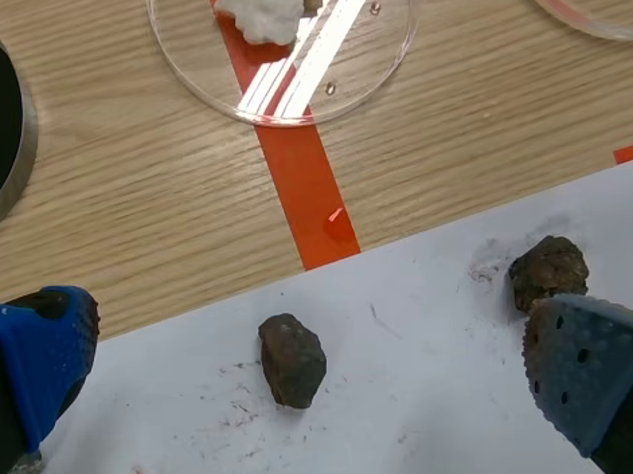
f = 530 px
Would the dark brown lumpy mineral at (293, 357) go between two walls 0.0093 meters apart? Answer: no
